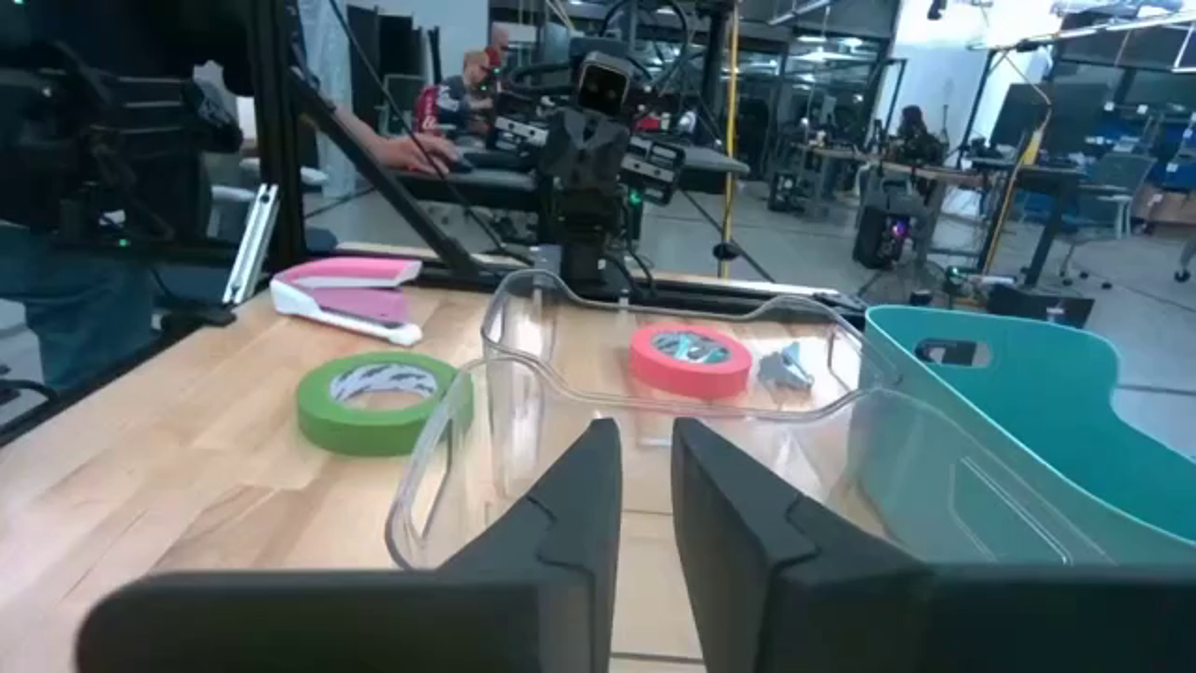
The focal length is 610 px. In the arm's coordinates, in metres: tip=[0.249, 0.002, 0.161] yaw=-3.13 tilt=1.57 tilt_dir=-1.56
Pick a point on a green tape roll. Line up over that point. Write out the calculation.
Green tape roll: pixel (350, 430)
Where the gripper would land: below the image
Error right in the image ≈ -0.155 m
Error up in the image ≈ 0.259 m
Image right, in the arm's axes = (cos(yaw), sin(yaw)) = (cos(-3.13), sin(-3.13)) = (-1.000, -0.012)
Image up, in the arm's axes = (-sin(yaw), cos(yaw)) = (0.012, -1.000)
Move = error right * image right + error up * image up = -0.155 * (-1.000, -0.012) + 0.259 * (0.012, -1.000) = (0.158, -0.257) m
Goal = tip + move = (0.249, 0.002) + (0.158, -0.257) = (0.407, -0.255) m
Length of the move = sqrt(0.158^2 + (-0.257)^2) = 0.302 m
Lined up before moving (within 0.02 m)? 0.302 >= 0.02, so no
